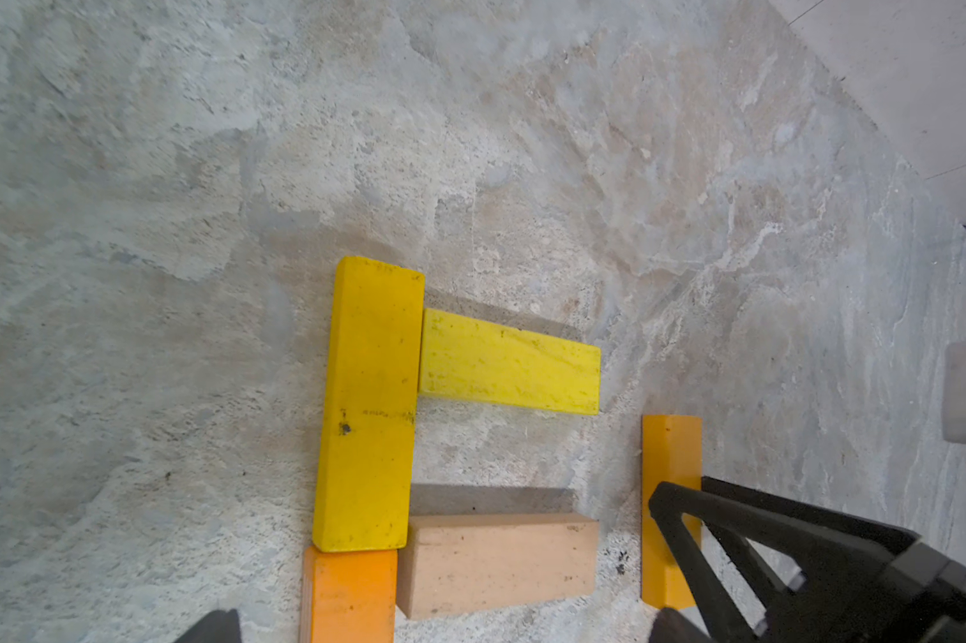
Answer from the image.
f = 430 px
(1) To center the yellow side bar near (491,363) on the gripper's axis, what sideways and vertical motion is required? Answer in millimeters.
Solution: right by 18 mm / up by 21 mm
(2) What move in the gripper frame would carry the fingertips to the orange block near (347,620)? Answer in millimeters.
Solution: left by 30 mm / down by 35 mm / forward by 26 mm
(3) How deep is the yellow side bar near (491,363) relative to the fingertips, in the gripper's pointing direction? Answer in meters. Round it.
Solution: 0.08 m
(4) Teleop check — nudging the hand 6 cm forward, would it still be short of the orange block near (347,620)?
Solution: no
